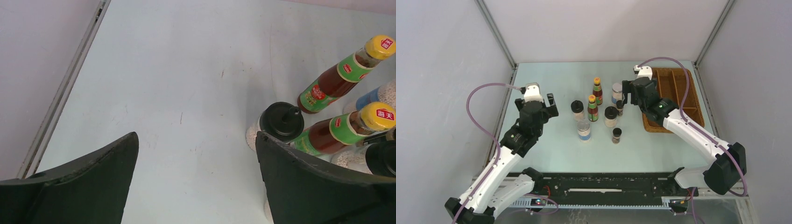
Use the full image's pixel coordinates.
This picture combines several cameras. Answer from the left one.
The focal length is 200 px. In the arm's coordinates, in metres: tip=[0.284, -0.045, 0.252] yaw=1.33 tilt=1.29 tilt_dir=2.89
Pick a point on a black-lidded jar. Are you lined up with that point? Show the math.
Black-lidded jar: at (281, 121)
Spot straight below the gripper: (193, 174)
Offset right in the image ≈ 0.128 m
Offset up in the image ≈ 0.062 m
Image right, in the arm's axes = (cos(yaw), sin(yaw)) = (cos(1.33), sin(1.33)) = (0.238, 0.971)
Image up, in the arm's axes = (-sin(yaw), cos(yaw)) = (-0.971, 0.238)
Move = offset right × image right + offset up × image up = 0.128 × (0.238, 0.971) + 0.062 × (-0.971, 0.238) = (-0.030, 0.139) m
New position = tip + move = (0.284, -0.045) + (-0.030, 0.139) = (0.254, 0.094) m
Length of the move = √((-0.030)² + 0.139²) = 0.142 m
Lined up (within 0.02 m)? 0.142 ≥ 0.02, so no
